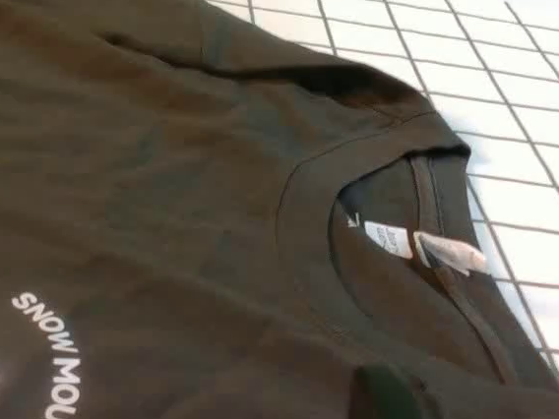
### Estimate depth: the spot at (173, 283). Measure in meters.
approx. 0.342 m

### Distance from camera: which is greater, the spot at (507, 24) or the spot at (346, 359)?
the spot at (507, 24)

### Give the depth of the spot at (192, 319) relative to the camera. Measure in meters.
approx. 0.330 m

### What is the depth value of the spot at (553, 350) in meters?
approx. 0.369 m

